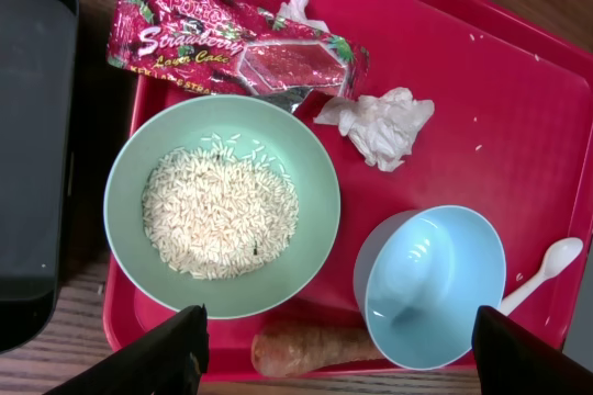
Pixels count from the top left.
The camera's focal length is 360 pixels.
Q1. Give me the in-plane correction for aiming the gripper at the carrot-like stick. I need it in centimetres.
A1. 3.0cm left / 10.9cm down

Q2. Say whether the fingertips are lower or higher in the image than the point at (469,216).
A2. lower

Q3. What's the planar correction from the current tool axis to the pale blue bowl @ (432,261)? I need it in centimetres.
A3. 7.4cm right / 10.5cm down

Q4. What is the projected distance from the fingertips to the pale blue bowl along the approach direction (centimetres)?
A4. 17.2cm

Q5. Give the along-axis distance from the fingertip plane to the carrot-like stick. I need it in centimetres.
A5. 8.8cm

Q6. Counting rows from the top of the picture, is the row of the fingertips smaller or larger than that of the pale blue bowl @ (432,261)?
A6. larger

